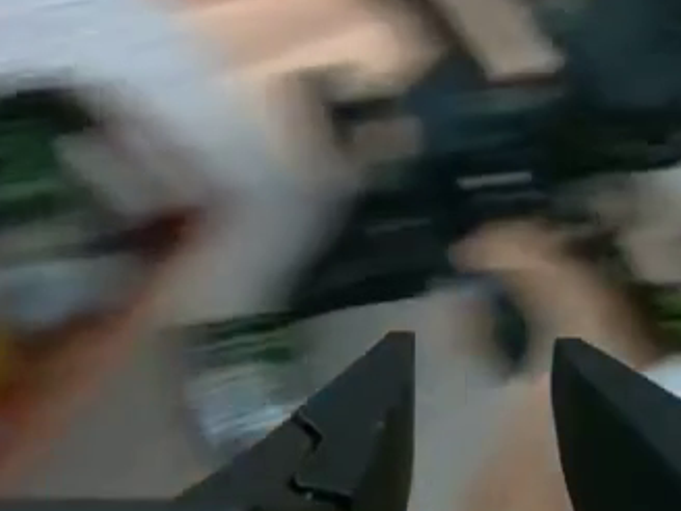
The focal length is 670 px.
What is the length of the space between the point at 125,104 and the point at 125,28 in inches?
1.90

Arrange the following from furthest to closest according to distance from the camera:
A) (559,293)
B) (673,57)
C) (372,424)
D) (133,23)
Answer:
1. (559,293)
2. (133,23)
3. (673,57)
4. (372,424)

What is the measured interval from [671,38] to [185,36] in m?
0.245

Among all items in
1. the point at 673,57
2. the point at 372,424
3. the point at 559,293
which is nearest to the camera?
the point at 372,424

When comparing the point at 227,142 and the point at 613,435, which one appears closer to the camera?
the point at 613,435

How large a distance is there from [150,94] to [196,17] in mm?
68

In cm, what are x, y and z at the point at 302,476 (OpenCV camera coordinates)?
(-0.3, 2.0, 6.2)

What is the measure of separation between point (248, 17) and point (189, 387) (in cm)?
22.9

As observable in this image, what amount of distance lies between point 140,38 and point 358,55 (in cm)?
15.5

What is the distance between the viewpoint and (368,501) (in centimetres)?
6.3

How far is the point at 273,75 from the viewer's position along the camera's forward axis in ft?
1.296

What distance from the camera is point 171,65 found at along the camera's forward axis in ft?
1.168

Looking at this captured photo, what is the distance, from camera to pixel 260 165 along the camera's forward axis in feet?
1.180

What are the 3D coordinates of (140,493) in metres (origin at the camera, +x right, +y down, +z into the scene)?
(-0.071, 0.086, 0.256)

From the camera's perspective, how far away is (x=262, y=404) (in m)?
0.299

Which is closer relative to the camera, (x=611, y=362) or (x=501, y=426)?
(x=611, y=362)

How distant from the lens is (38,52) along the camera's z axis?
315 millimetres

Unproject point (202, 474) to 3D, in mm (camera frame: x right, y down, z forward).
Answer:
(-52, 85, 271)

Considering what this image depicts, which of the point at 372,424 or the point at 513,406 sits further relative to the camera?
the point at 513,406

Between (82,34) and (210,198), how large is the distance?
0.316 feet

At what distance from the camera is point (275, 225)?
1.138 ft

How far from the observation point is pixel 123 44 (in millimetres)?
345

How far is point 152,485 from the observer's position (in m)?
0.259
